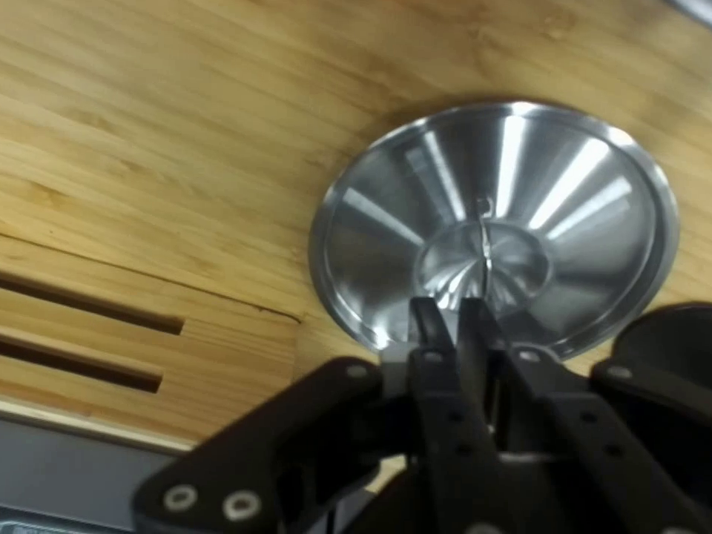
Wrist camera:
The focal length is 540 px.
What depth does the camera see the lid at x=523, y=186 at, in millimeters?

Maybe 169 millimeters.

